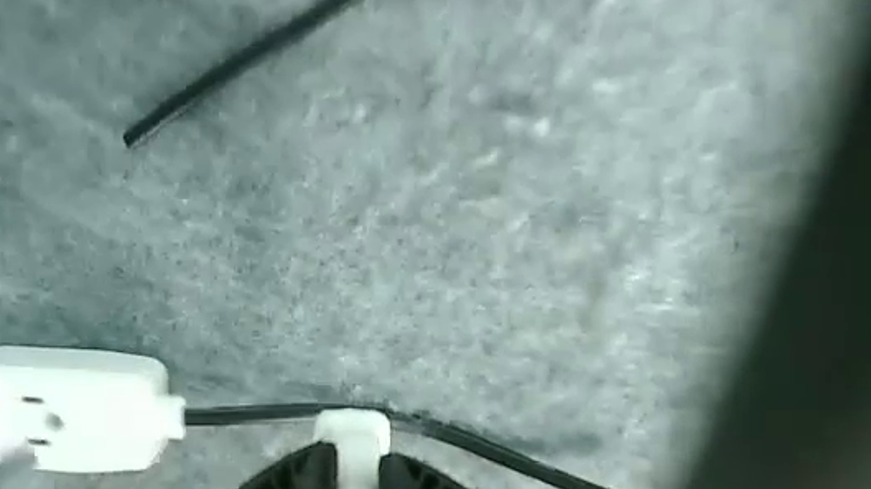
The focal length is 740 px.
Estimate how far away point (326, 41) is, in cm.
18.1
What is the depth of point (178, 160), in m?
0.19
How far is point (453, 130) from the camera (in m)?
0.19
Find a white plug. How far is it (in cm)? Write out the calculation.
Pixel: (94, 412)
Edges: (68, 472), (72, 350)
Size in pixels = √((72 - 68)² + (472 - 350)²) = 122 px
Physical size ≈ 3.2 cm
Depth = focal length × physical size / size in pixels = 740 × 3.2 / 122 = 19.4 cm
